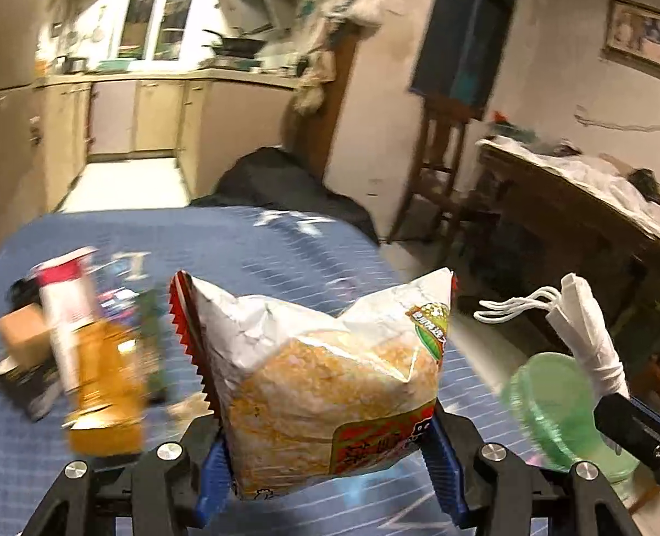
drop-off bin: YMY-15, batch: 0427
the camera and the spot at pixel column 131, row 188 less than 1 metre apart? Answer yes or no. No.
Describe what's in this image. A gripper holds up a packaged snack over a blue-covered surface with assorted small items on it, with a kitchen and a wooden chair in the background.
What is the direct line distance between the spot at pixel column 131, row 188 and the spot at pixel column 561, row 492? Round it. 2.51 metres.
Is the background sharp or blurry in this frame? Somewhat blurry
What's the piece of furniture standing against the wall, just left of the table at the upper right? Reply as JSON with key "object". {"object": "wooden chair"}
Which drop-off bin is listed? The drop-off bin is YMY-15.
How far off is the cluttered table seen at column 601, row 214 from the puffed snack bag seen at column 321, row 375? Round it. 0.96 metres.
